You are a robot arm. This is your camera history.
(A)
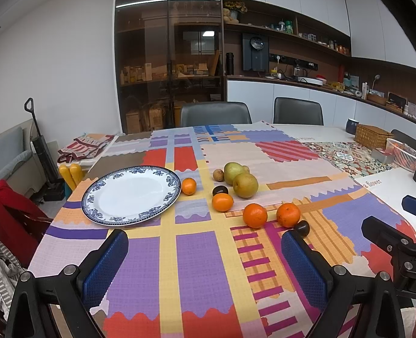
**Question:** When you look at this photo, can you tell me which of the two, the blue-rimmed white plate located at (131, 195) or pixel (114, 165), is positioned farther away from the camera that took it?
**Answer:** pixel (114, 165)

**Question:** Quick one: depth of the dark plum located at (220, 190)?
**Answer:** 0.341 meters

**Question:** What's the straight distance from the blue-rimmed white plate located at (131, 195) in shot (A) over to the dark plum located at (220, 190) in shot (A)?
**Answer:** 0.183 meters

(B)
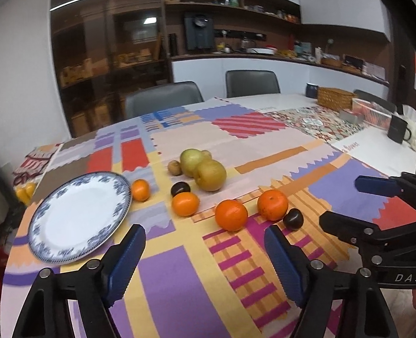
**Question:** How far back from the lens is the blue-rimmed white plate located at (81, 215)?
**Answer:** 0.249 meters

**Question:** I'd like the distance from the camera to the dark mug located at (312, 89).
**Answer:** 0.896 meters

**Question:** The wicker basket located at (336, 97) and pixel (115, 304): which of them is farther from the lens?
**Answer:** the wicker basket located at (336, 97)

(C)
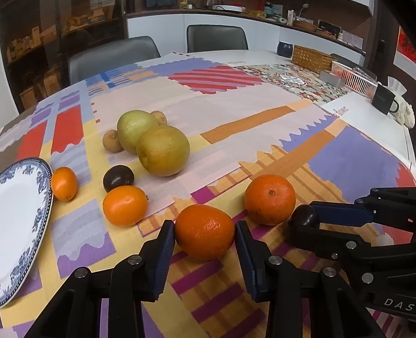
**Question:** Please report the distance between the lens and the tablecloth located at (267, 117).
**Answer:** 0.271 meters

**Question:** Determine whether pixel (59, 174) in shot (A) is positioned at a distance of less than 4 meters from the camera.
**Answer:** yes

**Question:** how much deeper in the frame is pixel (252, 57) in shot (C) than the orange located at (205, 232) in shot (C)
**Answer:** 0.570 meters

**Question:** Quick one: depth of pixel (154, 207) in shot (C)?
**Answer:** 0.153 meters

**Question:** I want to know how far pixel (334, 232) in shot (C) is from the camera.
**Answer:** 0.096 meters

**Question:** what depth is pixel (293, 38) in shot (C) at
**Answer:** 1.430 meters

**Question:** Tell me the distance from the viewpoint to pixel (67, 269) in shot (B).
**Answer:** 0.165 meters

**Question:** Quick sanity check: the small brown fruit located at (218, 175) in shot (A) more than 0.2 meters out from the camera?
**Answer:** yes

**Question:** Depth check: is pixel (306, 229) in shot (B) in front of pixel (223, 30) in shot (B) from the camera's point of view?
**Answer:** yes

